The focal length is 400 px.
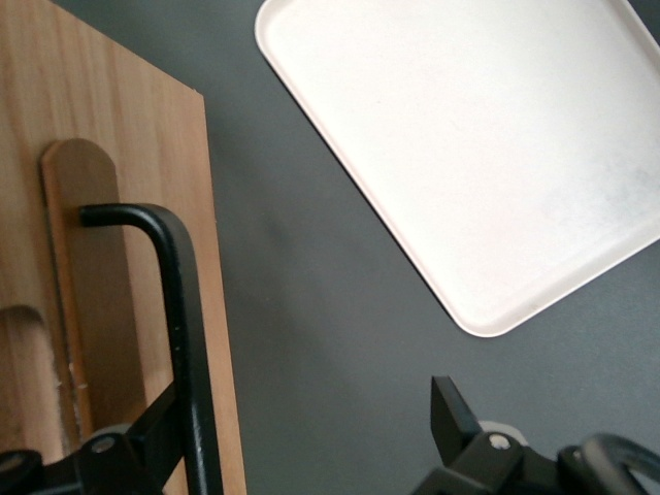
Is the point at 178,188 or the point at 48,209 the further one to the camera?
the point at 178,188

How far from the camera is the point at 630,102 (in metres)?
0.35

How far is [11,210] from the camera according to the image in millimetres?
120

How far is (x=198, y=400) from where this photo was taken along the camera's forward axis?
0.12m

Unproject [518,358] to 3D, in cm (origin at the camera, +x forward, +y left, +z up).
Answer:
(38.9, -18.1, -10.9)

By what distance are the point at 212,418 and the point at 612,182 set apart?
0.39 m

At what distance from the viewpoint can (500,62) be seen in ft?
1.17

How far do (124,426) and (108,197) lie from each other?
8.3cm

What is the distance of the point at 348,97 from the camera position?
0.38 metres

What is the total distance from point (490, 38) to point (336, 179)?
7.39 inches

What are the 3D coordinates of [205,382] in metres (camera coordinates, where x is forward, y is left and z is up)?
(0.125, 0.041, -0.042)

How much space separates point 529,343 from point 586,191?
0.15 m

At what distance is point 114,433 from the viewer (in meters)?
0.10

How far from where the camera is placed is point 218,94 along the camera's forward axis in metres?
0.39

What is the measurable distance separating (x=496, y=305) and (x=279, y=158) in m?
0.26

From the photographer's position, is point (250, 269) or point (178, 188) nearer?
point (178, 188)

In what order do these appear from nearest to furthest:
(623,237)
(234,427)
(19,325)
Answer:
(19,325) → (234,427) → (623,237)

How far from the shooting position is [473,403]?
0.40 m

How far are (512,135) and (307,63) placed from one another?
0.664ft

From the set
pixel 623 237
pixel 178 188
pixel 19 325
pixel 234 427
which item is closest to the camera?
pixel 19 325

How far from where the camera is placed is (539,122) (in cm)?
35.8

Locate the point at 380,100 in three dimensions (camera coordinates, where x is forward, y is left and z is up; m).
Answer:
(0.373, -0.043, 0.139)

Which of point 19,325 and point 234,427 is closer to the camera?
point 19,325
